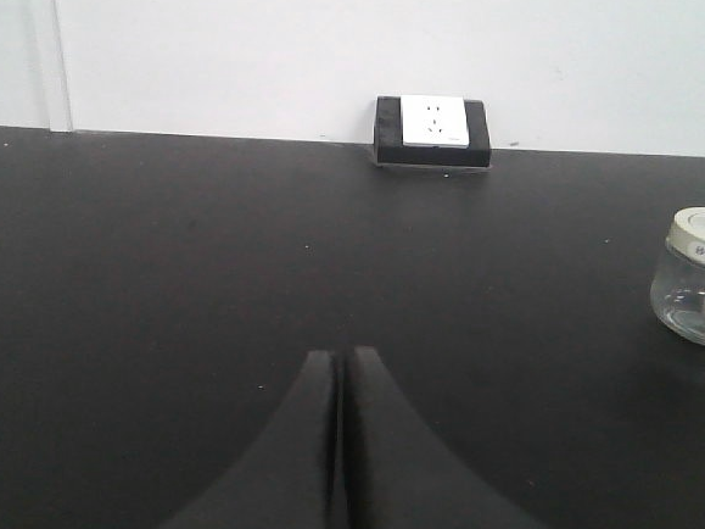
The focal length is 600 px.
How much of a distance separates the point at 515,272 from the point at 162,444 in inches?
12.75

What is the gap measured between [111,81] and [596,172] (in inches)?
25.72

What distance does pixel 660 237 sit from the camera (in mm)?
604

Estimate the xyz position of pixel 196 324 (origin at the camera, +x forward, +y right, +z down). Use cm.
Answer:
(41.9, -10.9, 4.2)

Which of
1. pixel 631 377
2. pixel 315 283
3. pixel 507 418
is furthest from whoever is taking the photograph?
pixel 315 283

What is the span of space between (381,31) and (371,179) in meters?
0.219

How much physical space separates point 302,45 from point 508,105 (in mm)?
298

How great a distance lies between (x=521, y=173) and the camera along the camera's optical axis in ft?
2.490

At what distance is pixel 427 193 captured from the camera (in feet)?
2.222

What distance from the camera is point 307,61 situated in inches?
31.18

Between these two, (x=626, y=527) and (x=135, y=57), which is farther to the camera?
(x=135, y=57)

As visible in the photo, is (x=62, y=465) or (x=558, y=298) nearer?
(x=62, y=465)

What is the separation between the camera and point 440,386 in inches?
14.84

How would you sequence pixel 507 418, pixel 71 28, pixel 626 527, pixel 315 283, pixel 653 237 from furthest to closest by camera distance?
pixel 71 28, pixel 653 237, pixel 315 283, pixel 507 418, pixel 626 527

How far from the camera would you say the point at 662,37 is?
2.603 ft

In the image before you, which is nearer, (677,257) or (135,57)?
(677,257)

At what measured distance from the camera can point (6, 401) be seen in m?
0.342

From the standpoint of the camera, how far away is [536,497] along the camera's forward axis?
1.009 feet

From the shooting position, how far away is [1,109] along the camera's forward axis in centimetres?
80.0

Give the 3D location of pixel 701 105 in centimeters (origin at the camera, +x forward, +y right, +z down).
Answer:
(84.4, 49.2, -22.5)

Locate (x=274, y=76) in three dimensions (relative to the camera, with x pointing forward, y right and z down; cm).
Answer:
(79.9, -10.5, -25.6)

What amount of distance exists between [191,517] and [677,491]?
1.066 feet

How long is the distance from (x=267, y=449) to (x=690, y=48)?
0.915m
